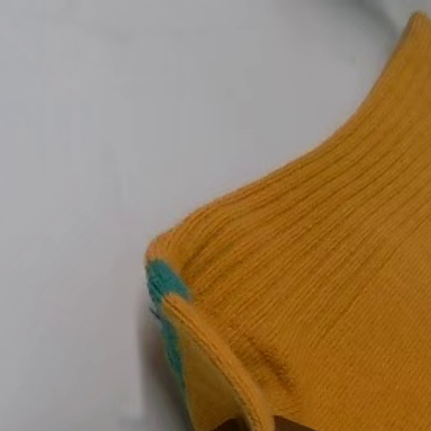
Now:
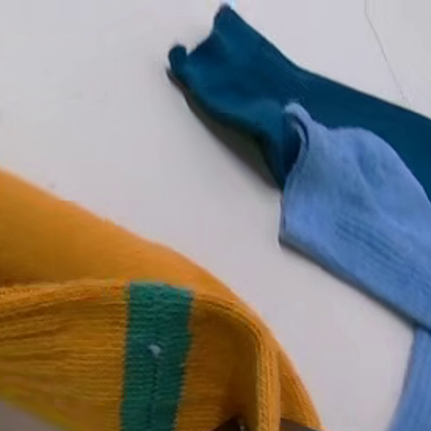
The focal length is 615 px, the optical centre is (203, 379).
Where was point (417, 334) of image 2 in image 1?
out of view
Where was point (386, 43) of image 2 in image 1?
out of view
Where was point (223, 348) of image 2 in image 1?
moved
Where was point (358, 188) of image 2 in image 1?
out of view
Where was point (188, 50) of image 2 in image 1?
out of view
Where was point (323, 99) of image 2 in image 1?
out of view
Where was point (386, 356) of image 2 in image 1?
out of view
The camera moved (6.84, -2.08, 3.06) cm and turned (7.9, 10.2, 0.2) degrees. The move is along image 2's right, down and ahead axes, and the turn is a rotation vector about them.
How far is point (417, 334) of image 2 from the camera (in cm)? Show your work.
Same point in image 1: out of view, so can't triangulate
Depth ≈ 22.8 cm
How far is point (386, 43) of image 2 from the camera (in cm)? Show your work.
Same point in image 1: out of view, so can't triangulate
Depth ≈ 36.7 cm
